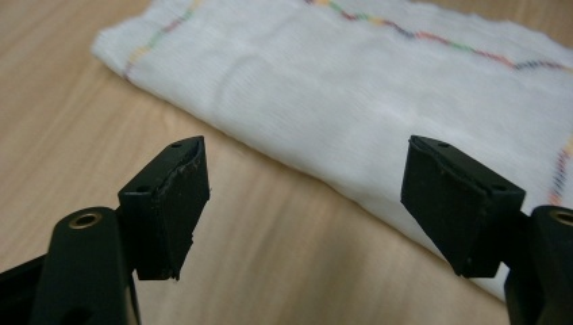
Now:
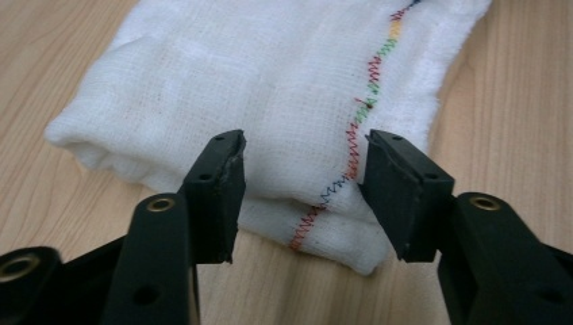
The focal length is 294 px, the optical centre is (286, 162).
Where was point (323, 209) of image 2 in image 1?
moved
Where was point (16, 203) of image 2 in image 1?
[110, 144]
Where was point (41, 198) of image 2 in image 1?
[131, 143]
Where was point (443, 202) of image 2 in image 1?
on the gripper
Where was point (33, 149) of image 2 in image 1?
[127, 103]
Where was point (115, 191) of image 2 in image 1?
hidden
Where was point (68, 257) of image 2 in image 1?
hidden
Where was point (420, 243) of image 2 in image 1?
on the gripper
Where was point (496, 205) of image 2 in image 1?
on the gripper
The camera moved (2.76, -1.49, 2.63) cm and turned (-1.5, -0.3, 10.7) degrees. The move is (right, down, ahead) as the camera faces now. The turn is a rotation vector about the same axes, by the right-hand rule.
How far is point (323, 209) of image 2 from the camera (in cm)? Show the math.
Same point in image 1: it moved, so can't triangulate
Depth by eye ≈ 10.4 cm
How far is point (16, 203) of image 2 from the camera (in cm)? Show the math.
Same point in image 1: (110, 144)
Lens distortion: small
With the camera's turn undone = (110, 144) rotated by (1.5, 0.3, -10.7) degrees = (111, 169)
Shift in x = 111 − 16 = 95 px
Pixels from centre = 111 − 286 = -175 px
Depth = (focal length × move right − pixels from centre × move ahead) ÷ shift = (294 × 2.76 − (-175) × 2.63) ÷ 95 = (811.44 − (-460.25)) ÷ 95 = 1271.69 ÷ 95 = 13.4 cm
